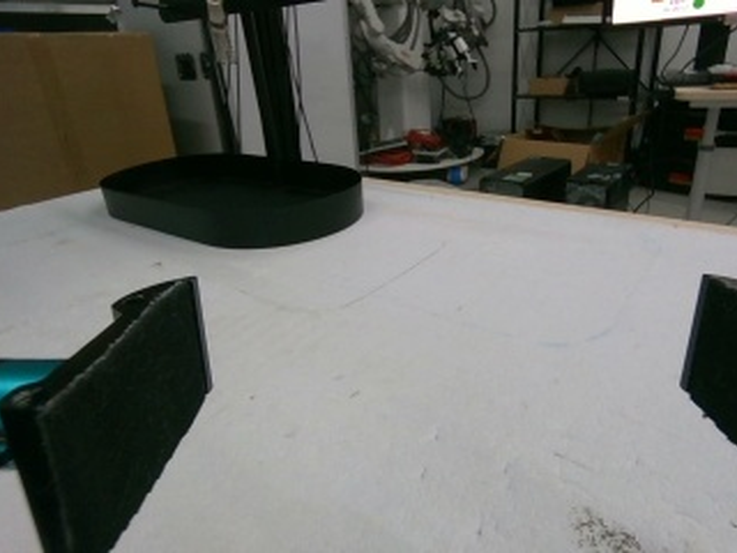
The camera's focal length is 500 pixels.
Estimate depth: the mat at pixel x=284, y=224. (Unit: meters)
0.379 m.
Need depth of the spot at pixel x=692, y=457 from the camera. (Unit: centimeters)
16.6 cm.
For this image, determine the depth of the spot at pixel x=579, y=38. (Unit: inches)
118.8 in.
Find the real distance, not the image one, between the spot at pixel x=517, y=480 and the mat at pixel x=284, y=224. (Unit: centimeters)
26.4 cm.
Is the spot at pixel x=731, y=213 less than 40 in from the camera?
No.
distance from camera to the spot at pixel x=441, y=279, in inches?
12.1 in.
